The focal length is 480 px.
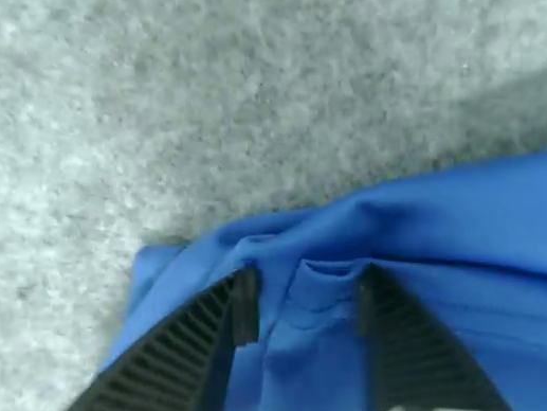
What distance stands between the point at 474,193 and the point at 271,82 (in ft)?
0.195

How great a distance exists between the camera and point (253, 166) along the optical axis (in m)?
0.134

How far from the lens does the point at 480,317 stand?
0.417ft

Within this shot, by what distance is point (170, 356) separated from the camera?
9.6 centimetres

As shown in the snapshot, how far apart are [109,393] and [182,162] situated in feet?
0.218

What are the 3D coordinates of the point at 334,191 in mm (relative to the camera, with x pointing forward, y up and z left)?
(135, 4, -17)

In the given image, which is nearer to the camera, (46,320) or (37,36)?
(37,36)

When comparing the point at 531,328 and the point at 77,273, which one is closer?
the point at 531,328

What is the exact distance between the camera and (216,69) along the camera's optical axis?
0.414 feet

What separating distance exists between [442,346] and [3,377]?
0.466 feet

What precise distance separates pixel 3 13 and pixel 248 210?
82mm

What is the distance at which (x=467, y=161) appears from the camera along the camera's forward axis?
131 mm

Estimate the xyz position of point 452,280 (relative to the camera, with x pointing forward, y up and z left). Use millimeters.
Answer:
(127, -20, -48)

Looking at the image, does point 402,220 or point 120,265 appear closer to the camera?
point 402,220

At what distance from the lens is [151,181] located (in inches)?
5.39

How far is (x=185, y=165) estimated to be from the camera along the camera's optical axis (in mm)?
135

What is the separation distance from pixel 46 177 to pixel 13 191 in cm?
1.1

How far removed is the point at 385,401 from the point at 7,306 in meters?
0.124

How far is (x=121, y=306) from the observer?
15.0 centimetres

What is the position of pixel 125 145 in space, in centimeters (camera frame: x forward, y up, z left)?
(13.4, 1.7, 4.1)

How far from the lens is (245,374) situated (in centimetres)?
13.7
